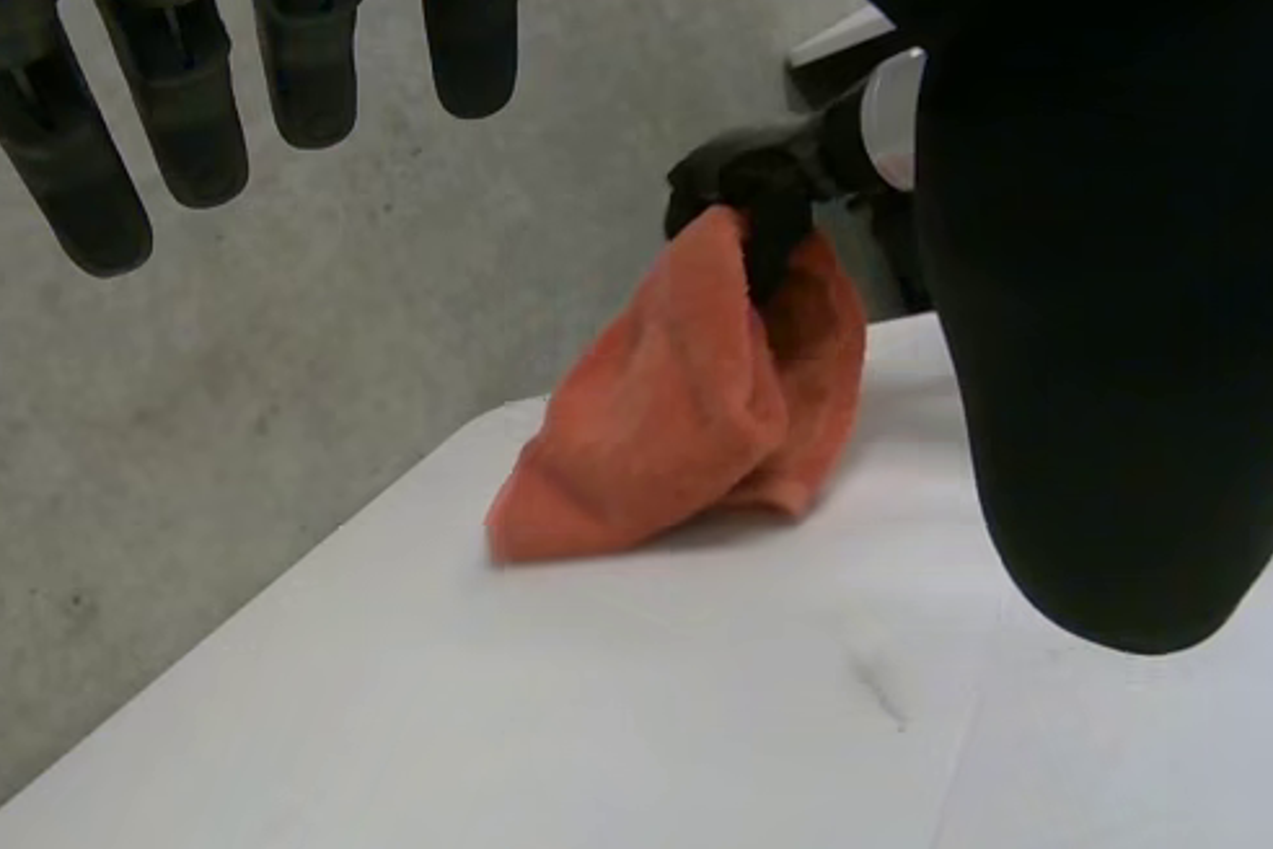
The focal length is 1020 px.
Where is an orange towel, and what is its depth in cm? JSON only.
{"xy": [702, 405], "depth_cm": 52.4}
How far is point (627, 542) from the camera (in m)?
0.571
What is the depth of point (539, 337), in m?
1.073
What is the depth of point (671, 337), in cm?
53.8
